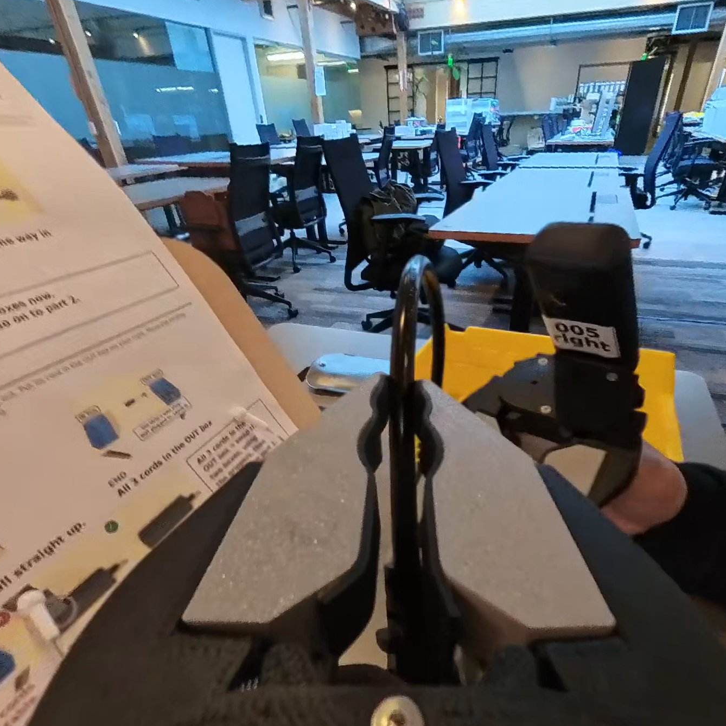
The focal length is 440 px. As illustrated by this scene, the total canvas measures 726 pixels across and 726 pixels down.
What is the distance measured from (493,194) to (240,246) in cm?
146.2

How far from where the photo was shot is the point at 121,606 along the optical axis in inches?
2.60

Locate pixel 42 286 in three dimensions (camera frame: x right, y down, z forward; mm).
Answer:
(-178, -40, 274)

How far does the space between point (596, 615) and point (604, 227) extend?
0.596ft

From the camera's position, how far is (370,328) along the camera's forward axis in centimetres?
266.5

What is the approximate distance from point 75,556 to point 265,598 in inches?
8.59

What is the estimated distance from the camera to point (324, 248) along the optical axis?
422.1cm

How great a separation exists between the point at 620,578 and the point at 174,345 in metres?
0.310

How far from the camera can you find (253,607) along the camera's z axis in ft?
0.209

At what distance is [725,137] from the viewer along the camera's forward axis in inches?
193.32

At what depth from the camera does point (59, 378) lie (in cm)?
25.8

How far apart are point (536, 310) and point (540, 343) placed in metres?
2.287

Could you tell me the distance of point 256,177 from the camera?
279.3 cm

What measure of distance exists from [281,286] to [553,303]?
11.382ft

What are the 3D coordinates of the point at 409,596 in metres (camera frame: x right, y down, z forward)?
(0.014, 0.071, 0.123)

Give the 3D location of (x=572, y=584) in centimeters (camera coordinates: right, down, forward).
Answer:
(3.4, 3.5, 6.3)

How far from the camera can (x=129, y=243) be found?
326mm

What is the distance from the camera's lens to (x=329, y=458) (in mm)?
96
